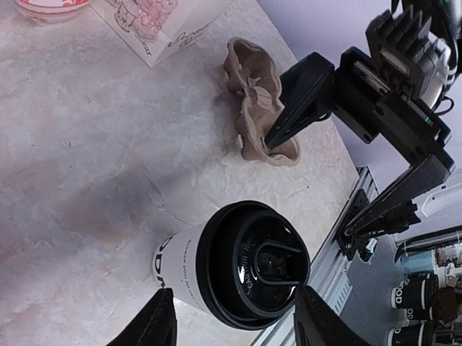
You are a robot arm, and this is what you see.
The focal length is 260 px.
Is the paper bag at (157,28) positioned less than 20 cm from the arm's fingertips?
nope

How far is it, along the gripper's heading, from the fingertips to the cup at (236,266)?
35 mm

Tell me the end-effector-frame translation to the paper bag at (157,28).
left: 84 mm, then up: 126 mm, then forward: 236 mm

